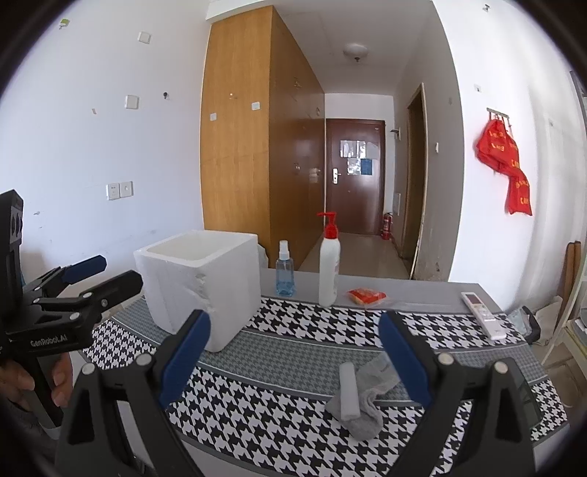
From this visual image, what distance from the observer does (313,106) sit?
2535 millimetres

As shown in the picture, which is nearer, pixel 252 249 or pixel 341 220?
pixel 252 249

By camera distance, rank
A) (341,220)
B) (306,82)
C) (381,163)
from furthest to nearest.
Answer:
(341,220) > (381,163) > (306,82)

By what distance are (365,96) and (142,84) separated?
3.520m

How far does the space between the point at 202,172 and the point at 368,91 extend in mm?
3158

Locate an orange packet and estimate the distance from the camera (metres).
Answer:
(367, 295), 0.462 metres

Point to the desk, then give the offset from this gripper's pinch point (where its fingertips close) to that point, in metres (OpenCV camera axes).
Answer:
(294,352), offset (-0.001, 0.132, 0.211)

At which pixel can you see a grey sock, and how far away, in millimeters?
[367,400], 215 millimeters

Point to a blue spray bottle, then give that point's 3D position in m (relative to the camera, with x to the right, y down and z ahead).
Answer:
[284, 270], at (-0.020, 0.046, 0.505)

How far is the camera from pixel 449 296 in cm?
46.9

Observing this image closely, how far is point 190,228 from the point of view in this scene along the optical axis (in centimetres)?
156.9

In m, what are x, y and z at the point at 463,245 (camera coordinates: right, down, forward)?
(1.067, -0.027, 1.119)

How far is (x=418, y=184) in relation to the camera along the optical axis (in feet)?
7.756

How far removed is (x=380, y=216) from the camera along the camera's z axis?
3.677 meters

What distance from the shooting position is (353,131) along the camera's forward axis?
3.346m

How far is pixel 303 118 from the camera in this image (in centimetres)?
212.6

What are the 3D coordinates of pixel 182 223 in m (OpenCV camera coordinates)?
(-0.802, -0.190, 1.476)

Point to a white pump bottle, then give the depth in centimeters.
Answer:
(329, 264), 44.0 centimeters

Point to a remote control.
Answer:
[482,315]

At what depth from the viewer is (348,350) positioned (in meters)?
0.340

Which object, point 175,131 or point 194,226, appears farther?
point 194,226

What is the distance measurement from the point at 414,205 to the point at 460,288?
2314 millimetres

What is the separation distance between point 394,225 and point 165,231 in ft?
10.253
